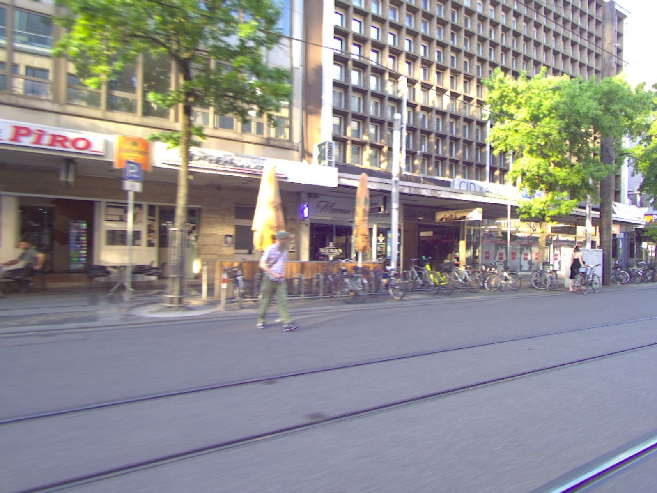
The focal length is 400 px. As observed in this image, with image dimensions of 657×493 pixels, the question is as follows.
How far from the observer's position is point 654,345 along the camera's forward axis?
21.3 ft

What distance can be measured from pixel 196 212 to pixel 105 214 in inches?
107

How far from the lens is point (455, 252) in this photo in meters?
21.0

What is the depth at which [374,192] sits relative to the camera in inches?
620

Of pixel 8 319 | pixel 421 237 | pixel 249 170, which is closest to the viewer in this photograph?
pixel 8 319

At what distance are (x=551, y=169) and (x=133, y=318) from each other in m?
15.4

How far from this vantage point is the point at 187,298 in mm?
10141

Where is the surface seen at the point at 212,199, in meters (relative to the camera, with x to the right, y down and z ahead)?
(-3.86, -1.53, 13.72)

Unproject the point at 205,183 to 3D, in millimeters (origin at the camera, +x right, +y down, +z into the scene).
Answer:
(-4086, -2017, 13602)

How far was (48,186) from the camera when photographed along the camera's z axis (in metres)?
11.5

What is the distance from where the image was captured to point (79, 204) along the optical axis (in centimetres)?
1678

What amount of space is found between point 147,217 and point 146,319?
5.95m

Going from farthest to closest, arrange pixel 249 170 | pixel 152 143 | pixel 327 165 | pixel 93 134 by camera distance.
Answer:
pixel 327 165 > pixel 249 170 > pixel 152 143 > pixel 93 134

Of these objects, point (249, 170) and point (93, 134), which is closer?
point (93, 134)

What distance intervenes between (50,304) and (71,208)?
9341 millimetres

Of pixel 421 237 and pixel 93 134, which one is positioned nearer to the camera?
pixel 93 134

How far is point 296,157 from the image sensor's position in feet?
49.7

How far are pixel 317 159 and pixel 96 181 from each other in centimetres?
693

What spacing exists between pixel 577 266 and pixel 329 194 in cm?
971

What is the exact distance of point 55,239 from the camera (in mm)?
16440

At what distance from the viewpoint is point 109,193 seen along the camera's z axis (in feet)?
40.1

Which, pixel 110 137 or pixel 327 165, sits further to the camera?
pixel 327 165

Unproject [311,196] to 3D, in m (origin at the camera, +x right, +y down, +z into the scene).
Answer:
(-0.66, -1.87, 15.66)
